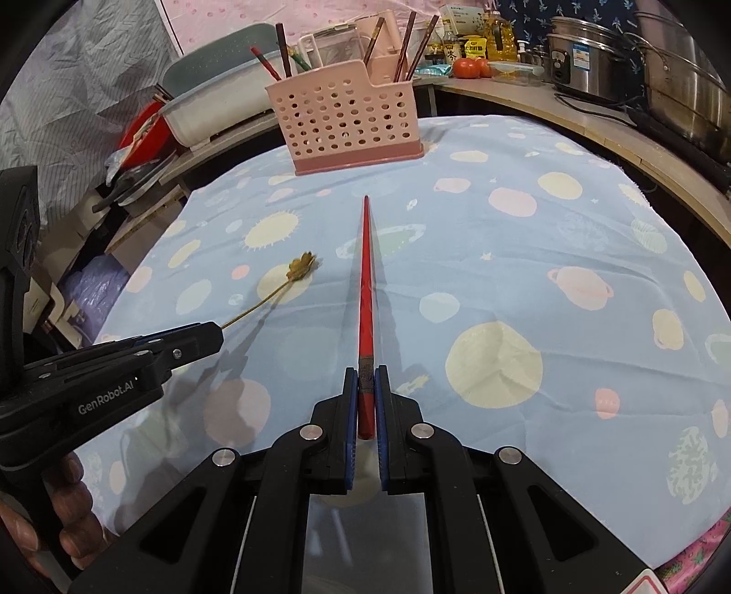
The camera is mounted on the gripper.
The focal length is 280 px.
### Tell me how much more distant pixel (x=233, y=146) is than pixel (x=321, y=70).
About 0.327 m further away.

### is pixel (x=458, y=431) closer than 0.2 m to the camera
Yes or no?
Yes.

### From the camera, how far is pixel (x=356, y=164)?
Around 0.344 m.

